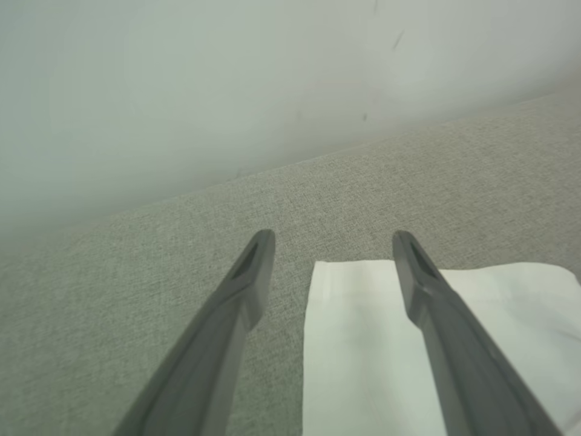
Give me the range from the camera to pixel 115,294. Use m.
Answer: 0.155
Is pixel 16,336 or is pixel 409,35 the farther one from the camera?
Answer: pixel 409,35
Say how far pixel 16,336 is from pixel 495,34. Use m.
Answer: 0.545
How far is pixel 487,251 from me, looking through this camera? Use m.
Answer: 0.153
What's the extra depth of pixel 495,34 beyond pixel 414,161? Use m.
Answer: 0.146
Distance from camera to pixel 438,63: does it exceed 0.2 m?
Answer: Yep.
